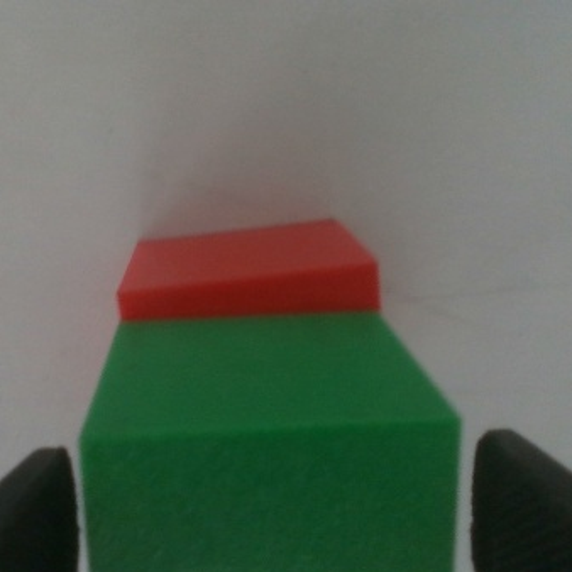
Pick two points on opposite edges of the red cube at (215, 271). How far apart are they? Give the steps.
Real span ≈ 5.4 cm
Endpoints: (124, 276), (376, 264)
Apparent span = √((376 − 124)² + (276 − 264)²) = 252 px
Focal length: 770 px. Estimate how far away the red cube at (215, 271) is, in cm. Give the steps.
Distance from the camera = focal length × real span ÷ apparent span = 770 × 5.4 ÷ 252 = 16.5 cm
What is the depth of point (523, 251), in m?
0.197
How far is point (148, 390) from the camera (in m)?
0.108
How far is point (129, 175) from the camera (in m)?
0.183
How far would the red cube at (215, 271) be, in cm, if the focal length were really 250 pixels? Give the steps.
Distance from the camera = focal length × real span ÷ apparent span = 250 × 5.4 ÷ 252 = 5.4 cm
